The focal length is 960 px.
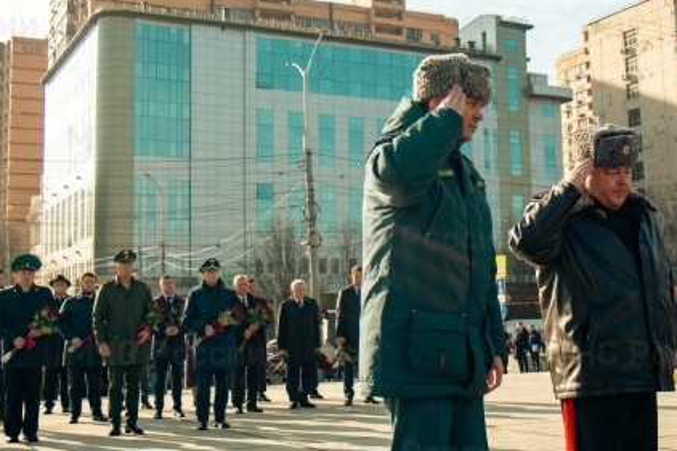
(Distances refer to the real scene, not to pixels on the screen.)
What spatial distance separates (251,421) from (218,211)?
188ft

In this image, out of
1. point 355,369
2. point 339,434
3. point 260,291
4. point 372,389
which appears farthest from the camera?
point 260,291

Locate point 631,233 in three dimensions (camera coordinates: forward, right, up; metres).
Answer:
(4.12, 1.29, -0.04)

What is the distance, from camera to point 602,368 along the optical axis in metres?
3.88

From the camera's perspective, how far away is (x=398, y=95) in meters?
76.0

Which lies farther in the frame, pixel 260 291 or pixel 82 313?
pixel 260 291

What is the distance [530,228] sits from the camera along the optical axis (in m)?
3.94

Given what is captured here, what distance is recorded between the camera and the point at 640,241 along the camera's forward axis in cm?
407

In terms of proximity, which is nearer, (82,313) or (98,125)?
(82,313)

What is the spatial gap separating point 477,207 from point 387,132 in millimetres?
514

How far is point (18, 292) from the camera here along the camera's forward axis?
12.4m

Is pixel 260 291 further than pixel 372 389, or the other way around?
pixel 260 291

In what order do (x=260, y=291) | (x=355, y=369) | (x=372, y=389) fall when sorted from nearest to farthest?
(x=372, y=389) < (x=355, y=369) < (x=260, y=291)

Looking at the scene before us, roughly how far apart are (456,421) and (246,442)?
6.95m

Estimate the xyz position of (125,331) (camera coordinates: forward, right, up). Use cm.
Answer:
(1253, -263, -132)

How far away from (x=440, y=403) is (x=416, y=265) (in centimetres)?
55

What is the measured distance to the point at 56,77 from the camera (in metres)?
81.4

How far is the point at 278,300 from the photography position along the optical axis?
213 feet

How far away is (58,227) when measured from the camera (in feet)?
260

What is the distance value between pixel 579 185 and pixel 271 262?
63382 millimetres

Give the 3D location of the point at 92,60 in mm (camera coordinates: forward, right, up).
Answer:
(69507, -17089, 11614)

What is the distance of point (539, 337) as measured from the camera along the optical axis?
39.6m

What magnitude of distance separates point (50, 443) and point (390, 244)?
8.75 metres
